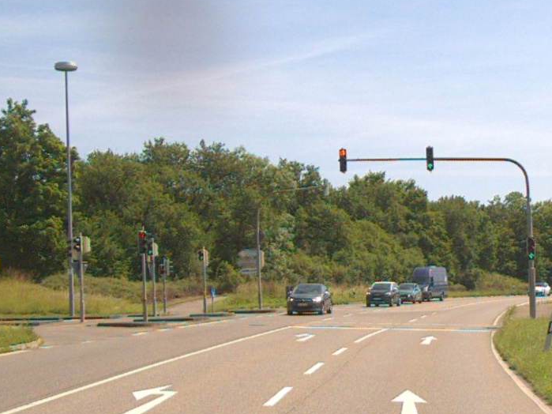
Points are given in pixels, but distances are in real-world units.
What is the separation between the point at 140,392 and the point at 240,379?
289 centimetres

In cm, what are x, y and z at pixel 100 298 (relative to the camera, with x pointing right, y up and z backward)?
(-1085, -546, -8062)

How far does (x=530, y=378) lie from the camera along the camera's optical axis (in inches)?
838

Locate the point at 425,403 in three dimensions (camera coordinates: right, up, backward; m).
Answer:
(1.99, -2.49, -16.79)

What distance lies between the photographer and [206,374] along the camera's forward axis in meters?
21.6

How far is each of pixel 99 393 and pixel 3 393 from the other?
143 centimetres

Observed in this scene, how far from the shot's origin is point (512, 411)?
51.9 feet

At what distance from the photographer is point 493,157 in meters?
48.2

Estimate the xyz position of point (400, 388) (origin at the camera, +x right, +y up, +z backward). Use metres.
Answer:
(1.89, -2.62, -19.18)

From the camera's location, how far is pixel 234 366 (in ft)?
77.7

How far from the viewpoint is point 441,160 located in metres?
48.5

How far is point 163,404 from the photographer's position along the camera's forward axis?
53.9 feet

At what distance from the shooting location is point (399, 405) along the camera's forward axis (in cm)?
1650

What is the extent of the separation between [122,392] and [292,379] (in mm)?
3587

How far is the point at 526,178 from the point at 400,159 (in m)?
4.86

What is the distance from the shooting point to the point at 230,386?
19.1 m
